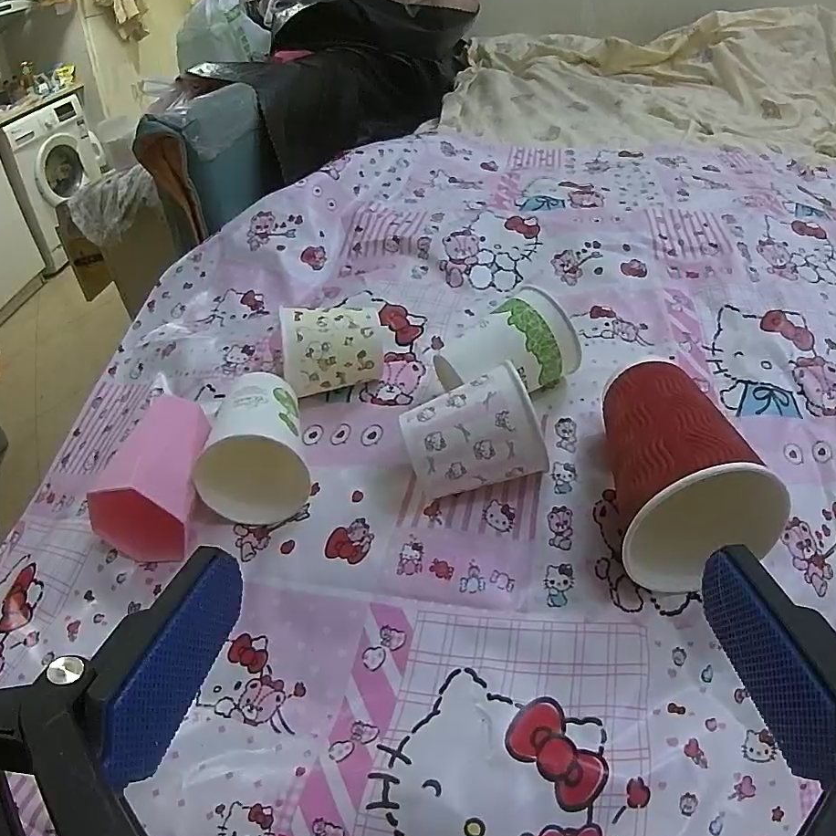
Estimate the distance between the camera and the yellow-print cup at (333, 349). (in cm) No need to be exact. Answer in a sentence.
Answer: The camera depth at the yellow-print cup at (333, 349) is 38 cm.
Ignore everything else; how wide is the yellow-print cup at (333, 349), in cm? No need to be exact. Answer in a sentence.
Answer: For the yellow-print cup at (333, 349), the width is 7 cm.
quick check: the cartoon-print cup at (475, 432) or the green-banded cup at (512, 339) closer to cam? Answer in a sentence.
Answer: Weighing the cartoon-print cup at (475, 432) against the green-banded cup at (512, 339) for camera distance, the nearer is the cartoon-print cup.
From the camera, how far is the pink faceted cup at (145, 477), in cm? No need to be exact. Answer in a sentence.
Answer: The camera sees the pink faceted cup at (145, 477) at a depth of 27 cm.
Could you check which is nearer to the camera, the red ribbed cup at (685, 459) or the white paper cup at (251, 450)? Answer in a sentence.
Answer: Of the red ribbed cup at (685, 459) and the white paper cup at (251, 450), nearest the camera position is the red ribbed cup.
